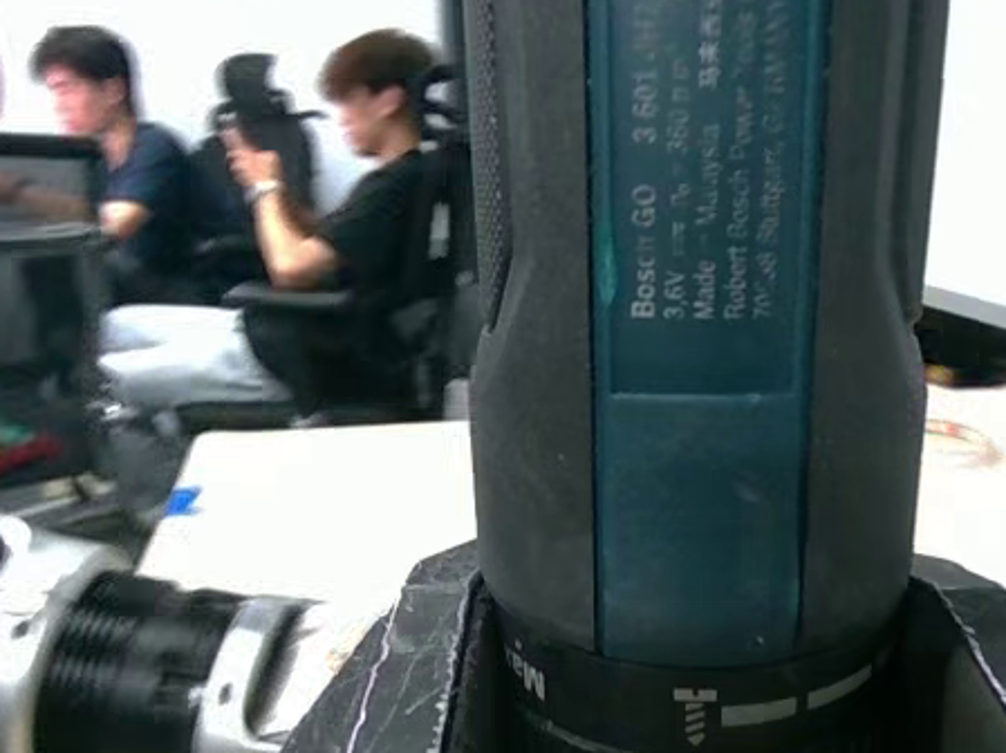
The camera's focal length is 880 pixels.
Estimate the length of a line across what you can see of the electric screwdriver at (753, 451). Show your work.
Actual size ≈ 3.5 cm
Edge pixels: (473, 451), (919, 451)
Size in pixels = 919 - 473 = 446 px
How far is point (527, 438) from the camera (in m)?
0.065
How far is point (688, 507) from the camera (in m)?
0.064
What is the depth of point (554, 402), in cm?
6.4
